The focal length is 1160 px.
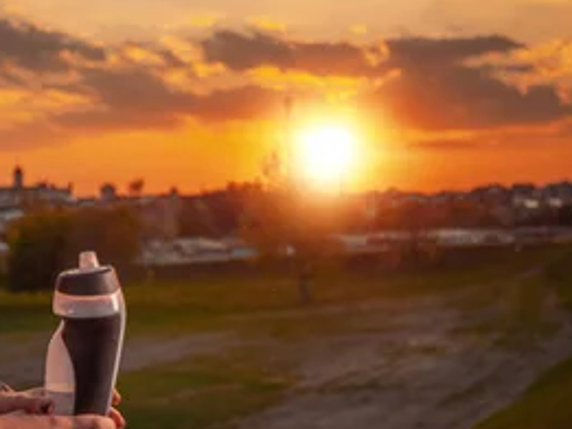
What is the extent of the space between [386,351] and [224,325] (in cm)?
1071

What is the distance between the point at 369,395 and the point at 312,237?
14729 millimetres

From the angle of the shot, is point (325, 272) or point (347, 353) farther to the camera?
point (325, 272)

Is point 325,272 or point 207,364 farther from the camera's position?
point 325,272

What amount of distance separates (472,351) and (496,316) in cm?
670

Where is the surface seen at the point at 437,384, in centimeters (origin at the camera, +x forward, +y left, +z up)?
(5978, -758, -853)

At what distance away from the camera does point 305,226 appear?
72.6 m

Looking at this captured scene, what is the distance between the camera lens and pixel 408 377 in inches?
2478

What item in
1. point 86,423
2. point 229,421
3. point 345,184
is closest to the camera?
point 86,423

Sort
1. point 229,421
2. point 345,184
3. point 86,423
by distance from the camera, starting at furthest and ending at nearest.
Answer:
point 345,184, point 229,421, point 86,423

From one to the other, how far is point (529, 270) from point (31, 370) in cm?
3571

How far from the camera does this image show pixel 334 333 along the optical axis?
7010 cm

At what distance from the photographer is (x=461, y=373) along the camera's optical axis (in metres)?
60.3

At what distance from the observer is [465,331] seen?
69214mm

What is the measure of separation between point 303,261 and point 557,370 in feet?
84.4

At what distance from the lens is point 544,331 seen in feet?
207

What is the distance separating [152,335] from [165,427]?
1633 cm

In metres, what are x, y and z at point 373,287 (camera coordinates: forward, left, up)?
(80.66, -5.98, -5.01)

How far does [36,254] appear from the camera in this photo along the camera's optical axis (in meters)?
64.1

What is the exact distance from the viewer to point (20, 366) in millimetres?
53504

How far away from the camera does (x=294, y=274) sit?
78.3 metres

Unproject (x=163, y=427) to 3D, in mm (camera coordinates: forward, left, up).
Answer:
(51329, 5418, -9374)

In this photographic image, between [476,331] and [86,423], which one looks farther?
[476,331]
